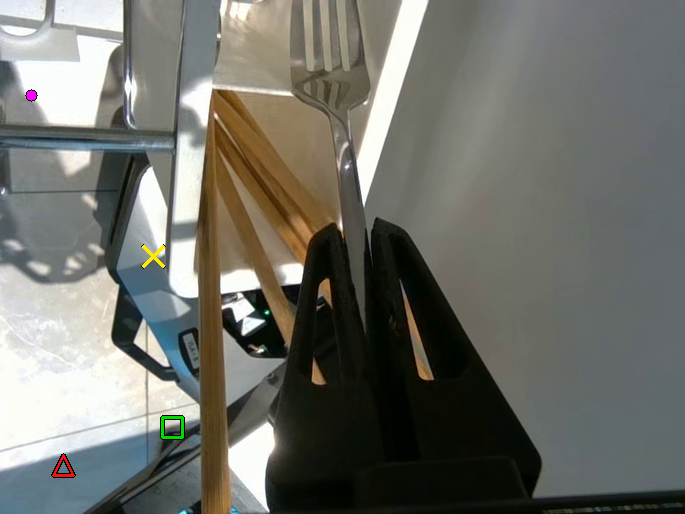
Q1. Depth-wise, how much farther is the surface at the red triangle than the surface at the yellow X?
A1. 46.2cm

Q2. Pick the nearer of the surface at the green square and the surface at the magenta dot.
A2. The surface at the magenta dot

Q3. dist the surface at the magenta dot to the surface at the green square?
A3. 81.4cm

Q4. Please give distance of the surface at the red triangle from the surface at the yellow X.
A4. 77.7cm

